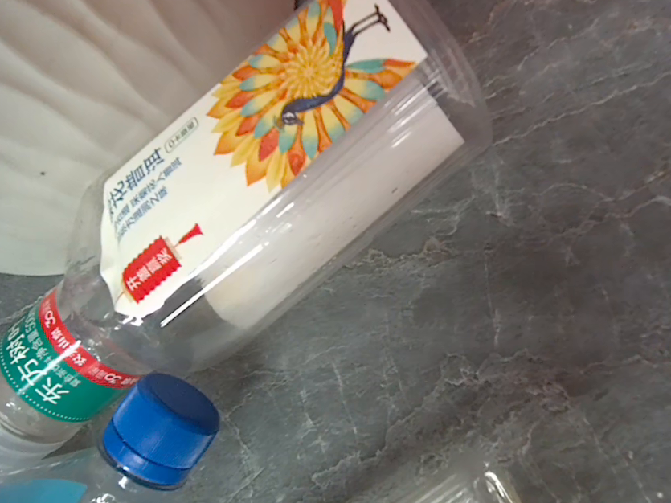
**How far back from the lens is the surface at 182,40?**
192 mm

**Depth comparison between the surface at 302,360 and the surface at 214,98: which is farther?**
the surface at 302,360

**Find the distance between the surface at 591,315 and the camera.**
177 mm

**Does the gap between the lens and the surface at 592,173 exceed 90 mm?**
yes

